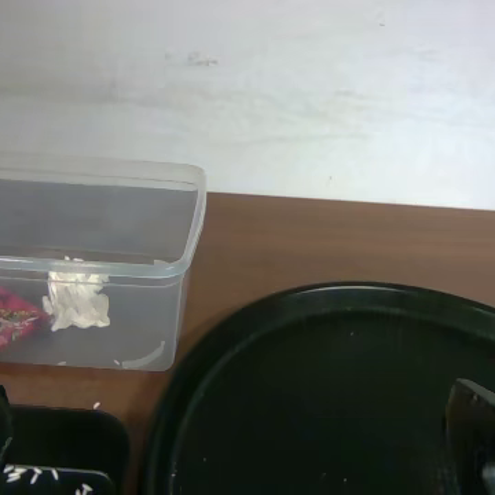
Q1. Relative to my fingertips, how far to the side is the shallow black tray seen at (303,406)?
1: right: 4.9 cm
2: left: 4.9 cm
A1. 1

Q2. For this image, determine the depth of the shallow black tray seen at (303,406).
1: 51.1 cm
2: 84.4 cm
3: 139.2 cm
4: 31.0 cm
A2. 4

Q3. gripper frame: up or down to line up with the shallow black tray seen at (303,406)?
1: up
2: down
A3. 2

